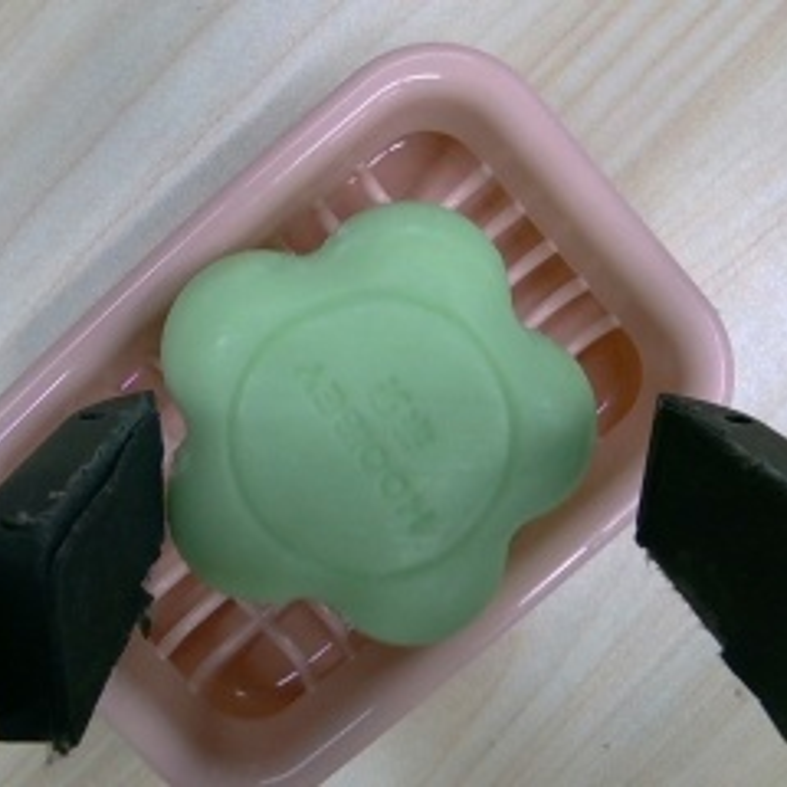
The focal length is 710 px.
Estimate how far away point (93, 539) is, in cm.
7.3
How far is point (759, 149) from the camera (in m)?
0.145
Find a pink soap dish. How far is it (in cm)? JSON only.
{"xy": [257, 693], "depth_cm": 13.7}
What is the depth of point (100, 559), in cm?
7.5
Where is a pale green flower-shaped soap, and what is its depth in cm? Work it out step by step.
Location: (391, 414)
Endpoints: (376, 211), (386, 641)
Span in pixels = √((386 - 376)² + (641 - 211)²) = 430 px
True span ≈ 6.1 cm
Depth = focal length × true span / span in pixels = 710 × 6.1 / 430 = 10.1 cm
